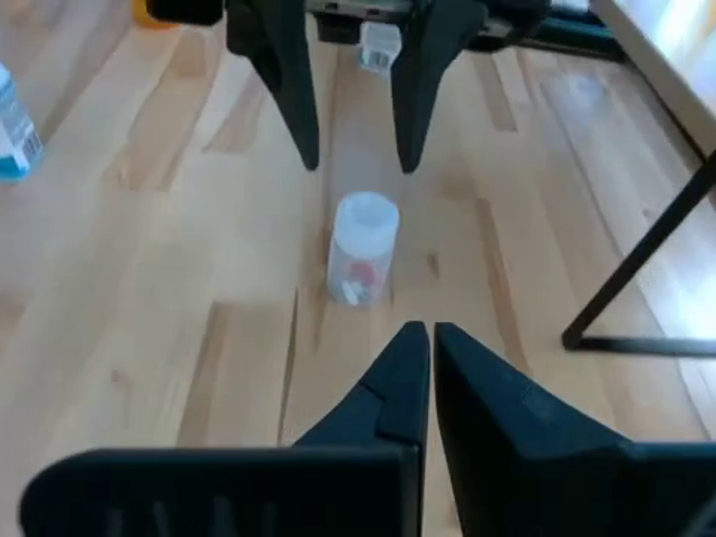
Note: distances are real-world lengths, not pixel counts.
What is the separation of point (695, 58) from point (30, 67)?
0.45 m

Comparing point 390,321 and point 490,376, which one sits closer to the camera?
point 490,376

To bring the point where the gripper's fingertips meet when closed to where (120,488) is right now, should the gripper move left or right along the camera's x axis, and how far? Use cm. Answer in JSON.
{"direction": "left", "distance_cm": 3.6}

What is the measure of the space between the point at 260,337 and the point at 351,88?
0.26m

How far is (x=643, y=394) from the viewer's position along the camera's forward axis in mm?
263

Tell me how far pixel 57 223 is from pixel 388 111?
0.845ft

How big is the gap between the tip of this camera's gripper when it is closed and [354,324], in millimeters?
165

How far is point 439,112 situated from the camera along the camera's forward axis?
1.392ft

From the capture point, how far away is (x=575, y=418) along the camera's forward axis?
2.45 inches

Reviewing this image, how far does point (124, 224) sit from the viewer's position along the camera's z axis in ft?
0.98

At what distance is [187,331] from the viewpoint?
0.26 meters

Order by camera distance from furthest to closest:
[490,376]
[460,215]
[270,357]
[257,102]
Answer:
[257,102]
[460,215]
[270,357]
[490,376]

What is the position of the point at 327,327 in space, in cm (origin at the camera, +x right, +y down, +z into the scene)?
(-1.6, 3.2, 26.9)

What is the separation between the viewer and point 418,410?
66 mm

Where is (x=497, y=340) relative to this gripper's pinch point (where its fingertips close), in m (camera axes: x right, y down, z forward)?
(0.062, 0.024, 0.168)

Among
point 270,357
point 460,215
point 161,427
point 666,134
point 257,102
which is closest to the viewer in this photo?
point 161,427

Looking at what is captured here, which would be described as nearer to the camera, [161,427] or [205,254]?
[161,427]

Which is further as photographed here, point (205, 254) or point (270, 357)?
point (205, 254)

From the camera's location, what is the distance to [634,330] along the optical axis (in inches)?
11.53

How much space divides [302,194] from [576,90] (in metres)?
0.34

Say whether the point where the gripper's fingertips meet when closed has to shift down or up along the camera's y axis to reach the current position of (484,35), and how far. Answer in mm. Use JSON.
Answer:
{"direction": "up", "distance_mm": 139}

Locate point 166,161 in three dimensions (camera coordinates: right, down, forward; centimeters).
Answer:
(-12.9, -7.2, 33.7)

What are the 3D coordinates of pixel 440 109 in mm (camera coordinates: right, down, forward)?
(74, -141, 426)

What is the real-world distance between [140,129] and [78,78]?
8.0 centimetres

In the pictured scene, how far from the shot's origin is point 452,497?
21.8cm

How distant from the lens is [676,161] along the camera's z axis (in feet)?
1.40

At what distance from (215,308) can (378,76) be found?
284mm
